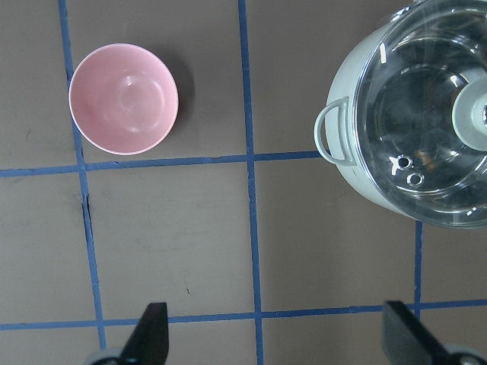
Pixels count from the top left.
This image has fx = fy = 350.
[INFO] lateral correction for the small pink bowl @ (122,87): left
[INFO] vertical aim offset for the small pink bowl @ (122,87), gripper frame (mm; use signs: + is up): +152
[INFO] gripper advance needed to reach the small pink bowl @ (122,87) (mm): 328
